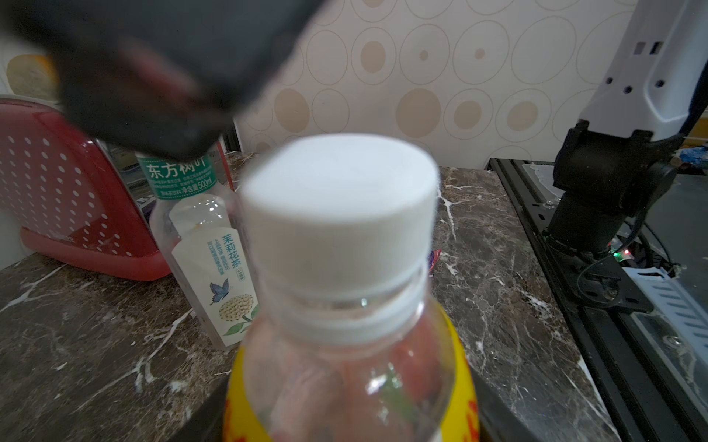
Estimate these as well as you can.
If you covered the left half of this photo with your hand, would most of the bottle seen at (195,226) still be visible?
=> no
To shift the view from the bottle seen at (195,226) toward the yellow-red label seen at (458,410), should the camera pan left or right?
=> right
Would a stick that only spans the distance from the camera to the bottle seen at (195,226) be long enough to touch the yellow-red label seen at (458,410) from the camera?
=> yes
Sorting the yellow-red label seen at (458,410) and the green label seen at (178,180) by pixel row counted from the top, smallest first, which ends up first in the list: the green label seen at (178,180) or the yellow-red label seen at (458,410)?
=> the green label
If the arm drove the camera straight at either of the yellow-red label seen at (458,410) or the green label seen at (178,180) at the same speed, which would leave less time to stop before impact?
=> the yellow-red label
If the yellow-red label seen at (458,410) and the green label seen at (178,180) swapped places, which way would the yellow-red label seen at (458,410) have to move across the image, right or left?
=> left
